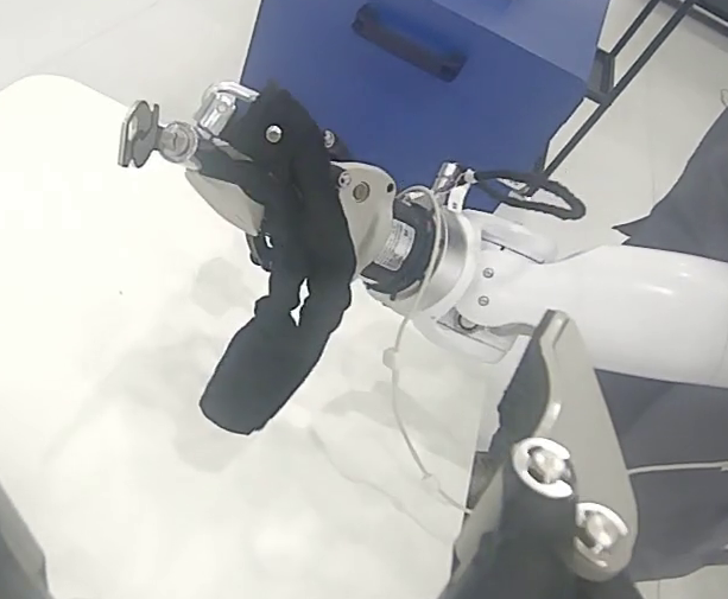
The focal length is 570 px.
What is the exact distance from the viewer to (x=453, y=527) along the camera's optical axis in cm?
47.4

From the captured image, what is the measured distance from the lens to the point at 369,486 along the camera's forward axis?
464mm

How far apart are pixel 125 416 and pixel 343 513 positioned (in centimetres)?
18.2

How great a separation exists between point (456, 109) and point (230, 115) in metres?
0.52

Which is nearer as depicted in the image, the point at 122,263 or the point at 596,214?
the point at 122,263

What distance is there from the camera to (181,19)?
1952 millimetres

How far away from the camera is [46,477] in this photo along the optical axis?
0.36m

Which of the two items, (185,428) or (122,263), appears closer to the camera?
(185,428)

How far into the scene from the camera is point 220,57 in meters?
1.90

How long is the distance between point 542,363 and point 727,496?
697 millimetres

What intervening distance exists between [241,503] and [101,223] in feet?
0.95

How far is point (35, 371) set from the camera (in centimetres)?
39.8

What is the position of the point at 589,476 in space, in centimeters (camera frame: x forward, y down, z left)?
(9.9, 2.8, -3.5)

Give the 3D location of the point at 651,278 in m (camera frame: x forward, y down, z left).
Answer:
(0.386, -0.013, -0.175)

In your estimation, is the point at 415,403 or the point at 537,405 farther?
the point at 415,403

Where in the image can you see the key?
(137, 134)

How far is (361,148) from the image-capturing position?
30.99 inches

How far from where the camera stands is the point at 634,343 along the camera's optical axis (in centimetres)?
38.8
